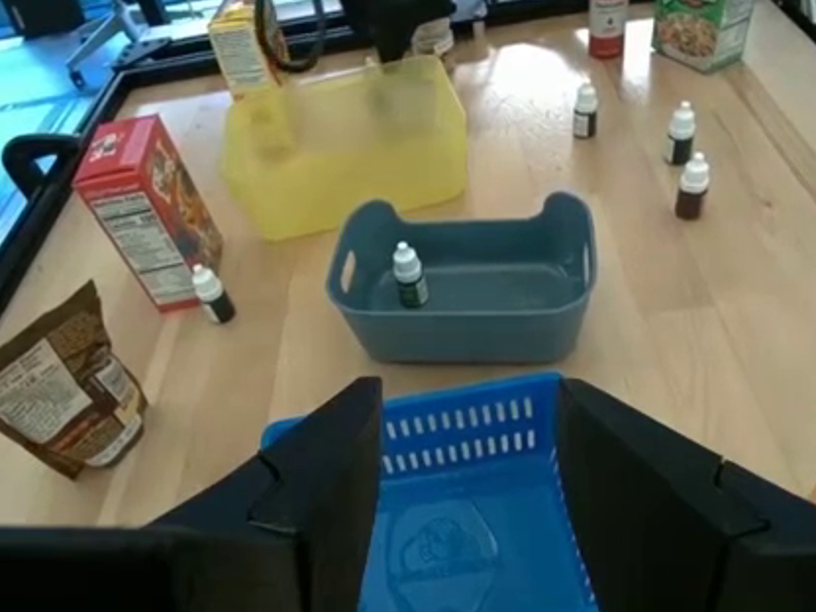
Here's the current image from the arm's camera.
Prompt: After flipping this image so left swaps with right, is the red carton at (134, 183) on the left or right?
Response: right

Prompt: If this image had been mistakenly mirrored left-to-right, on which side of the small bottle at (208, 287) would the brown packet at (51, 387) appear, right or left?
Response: right

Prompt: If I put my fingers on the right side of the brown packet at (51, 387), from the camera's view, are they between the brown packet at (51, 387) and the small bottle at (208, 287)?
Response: yes

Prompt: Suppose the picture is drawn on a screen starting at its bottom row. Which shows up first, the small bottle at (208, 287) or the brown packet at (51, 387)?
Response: the brown packet

